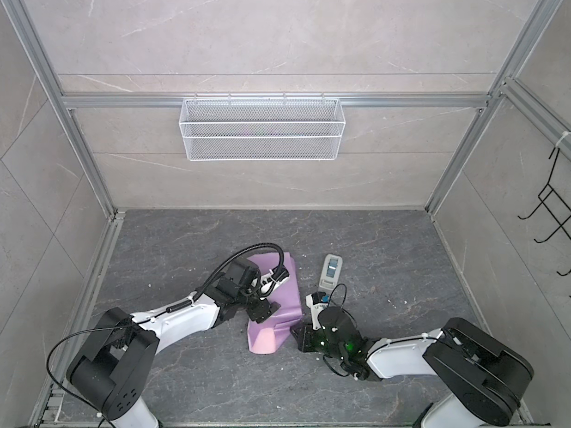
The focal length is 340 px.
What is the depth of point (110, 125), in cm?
100.9
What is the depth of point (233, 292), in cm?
70.9
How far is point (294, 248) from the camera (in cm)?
112.1
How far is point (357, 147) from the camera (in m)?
1.059
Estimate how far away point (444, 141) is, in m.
1.055
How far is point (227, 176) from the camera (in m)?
1.158
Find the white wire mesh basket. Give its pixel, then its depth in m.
(313, 131), 0.903 m
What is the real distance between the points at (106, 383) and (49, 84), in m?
0.806
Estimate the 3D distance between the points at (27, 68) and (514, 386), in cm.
117.2
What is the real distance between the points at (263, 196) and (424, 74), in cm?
60.4
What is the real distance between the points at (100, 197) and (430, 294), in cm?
113.9
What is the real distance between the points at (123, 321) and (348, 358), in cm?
46.9
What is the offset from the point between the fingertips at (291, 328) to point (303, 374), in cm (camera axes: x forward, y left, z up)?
-5.6, -2.4, -10.2
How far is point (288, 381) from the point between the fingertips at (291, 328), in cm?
13.4
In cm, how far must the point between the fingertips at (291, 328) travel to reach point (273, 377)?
13.6
